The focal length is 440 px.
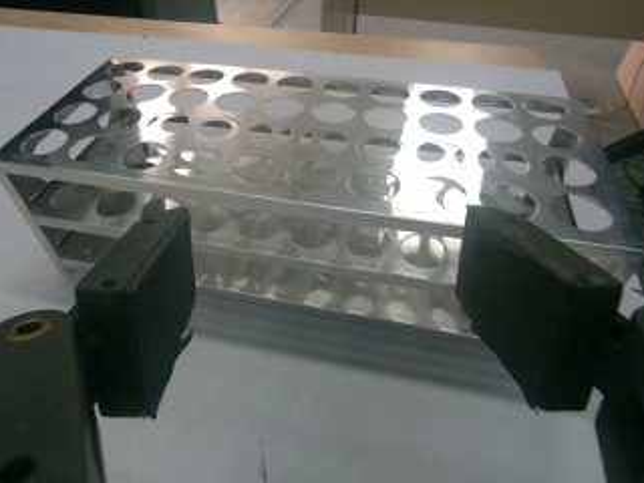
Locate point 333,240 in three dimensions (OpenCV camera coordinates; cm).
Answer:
(0.4, 0.0, 17.2)

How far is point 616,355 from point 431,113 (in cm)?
14.9

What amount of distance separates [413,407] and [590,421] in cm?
6.8

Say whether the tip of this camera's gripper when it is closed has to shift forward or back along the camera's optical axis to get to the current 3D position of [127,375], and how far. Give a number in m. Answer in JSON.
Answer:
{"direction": "back", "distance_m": 0.043}

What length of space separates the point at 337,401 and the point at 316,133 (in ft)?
0.366

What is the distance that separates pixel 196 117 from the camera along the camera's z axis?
19.1cm

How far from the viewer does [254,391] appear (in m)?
0.182

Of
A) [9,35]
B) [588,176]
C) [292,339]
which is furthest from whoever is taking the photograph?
[9,35]

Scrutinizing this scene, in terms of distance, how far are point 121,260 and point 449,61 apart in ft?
1.454

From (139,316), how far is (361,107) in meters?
0.157

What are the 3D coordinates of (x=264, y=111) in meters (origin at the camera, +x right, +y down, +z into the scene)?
(-0.026, -0.059, 0.196)

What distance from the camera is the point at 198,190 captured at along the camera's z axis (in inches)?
6.27

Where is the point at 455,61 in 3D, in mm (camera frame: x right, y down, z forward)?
(133, -181, 445)

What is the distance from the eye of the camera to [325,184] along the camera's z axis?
0.162m

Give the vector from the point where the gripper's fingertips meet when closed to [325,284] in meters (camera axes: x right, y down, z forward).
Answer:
(-0.001, 0.012, 0.078)

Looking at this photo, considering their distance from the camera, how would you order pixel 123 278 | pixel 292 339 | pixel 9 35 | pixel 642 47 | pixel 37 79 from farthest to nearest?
pixel 642 47
pixel 9 35
pixel 37 79
pixel 292 339
pixel 123 278

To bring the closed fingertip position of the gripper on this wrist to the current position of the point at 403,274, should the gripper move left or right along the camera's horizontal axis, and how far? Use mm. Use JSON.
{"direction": "right", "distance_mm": 29}

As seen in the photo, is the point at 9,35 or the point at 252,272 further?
the point at 9,35

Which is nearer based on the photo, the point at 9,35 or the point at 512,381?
the point at 512,381

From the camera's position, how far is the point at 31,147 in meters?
0.179

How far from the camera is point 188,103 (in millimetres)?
202

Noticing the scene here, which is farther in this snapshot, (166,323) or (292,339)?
(292,339)

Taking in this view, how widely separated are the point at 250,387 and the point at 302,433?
2.9 cm

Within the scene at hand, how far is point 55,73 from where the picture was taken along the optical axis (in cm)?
38.4

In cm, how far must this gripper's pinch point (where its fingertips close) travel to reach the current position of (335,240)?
6.0

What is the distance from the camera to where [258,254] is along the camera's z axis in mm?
177

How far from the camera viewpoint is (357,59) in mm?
408
